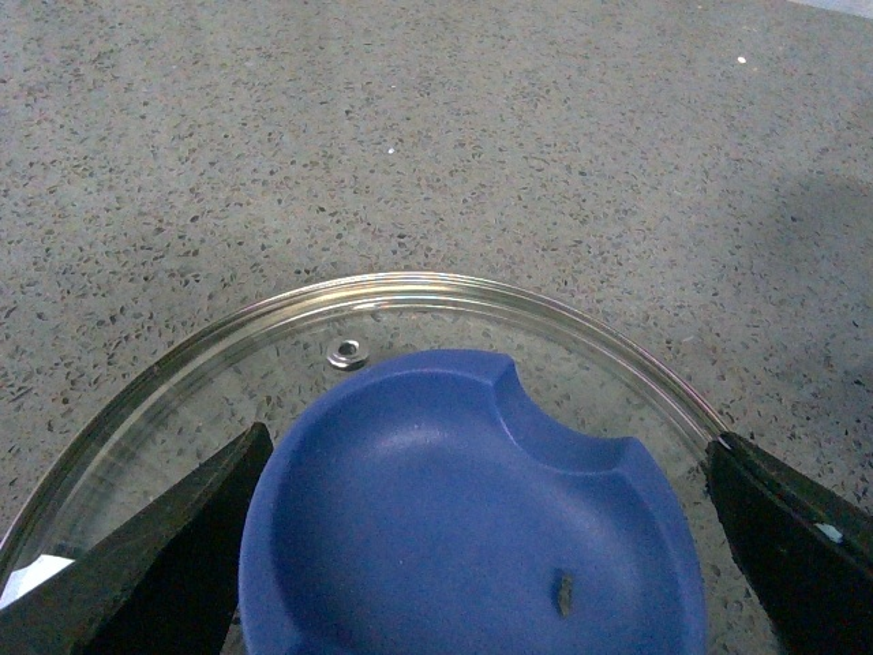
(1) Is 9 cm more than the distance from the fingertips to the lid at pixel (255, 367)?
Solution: Yes
